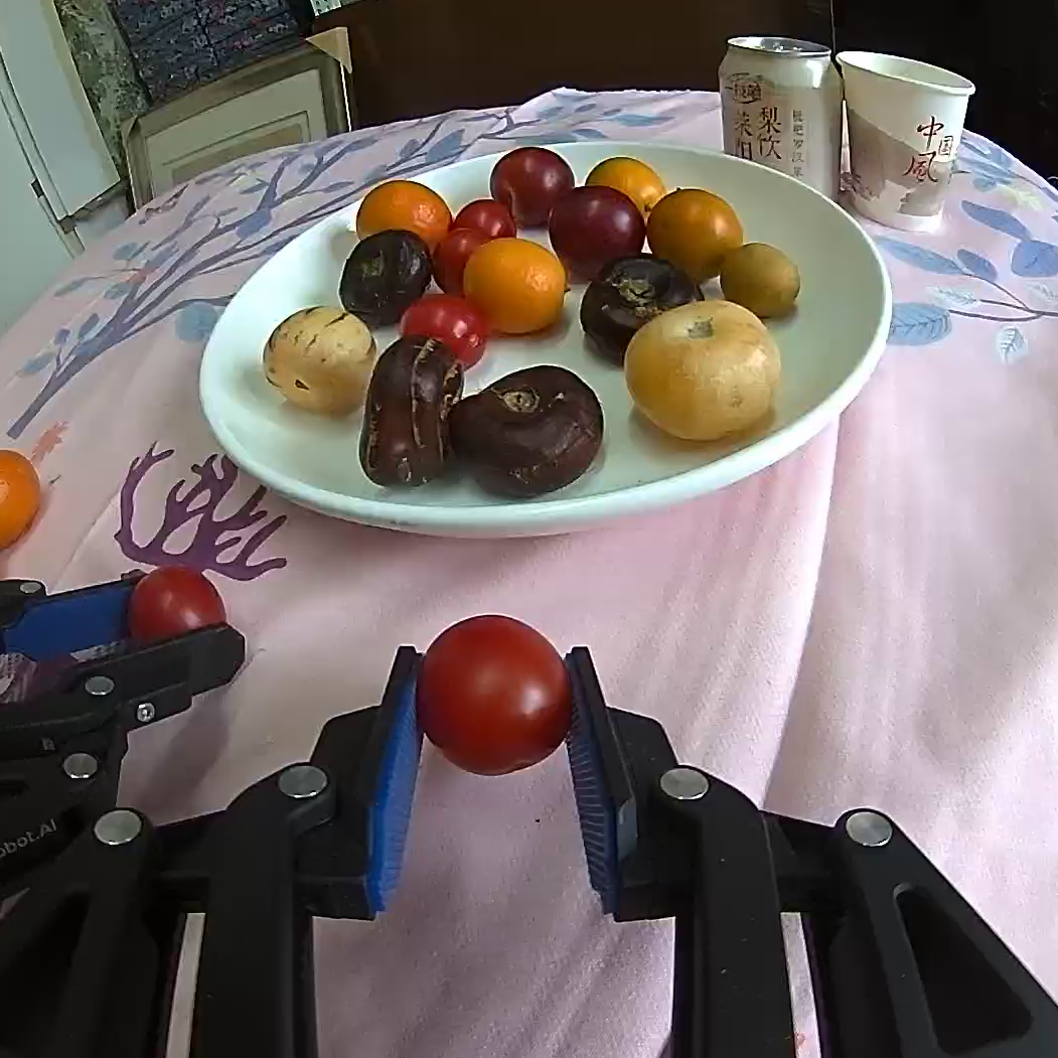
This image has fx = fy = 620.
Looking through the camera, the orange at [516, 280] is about 0.202 metres away.
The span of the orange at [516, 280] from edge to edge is 0.036 metres.
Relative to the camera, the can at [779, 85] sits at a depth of 0.214 metres.
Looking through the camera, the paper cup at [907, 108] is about 0.186 metres away.
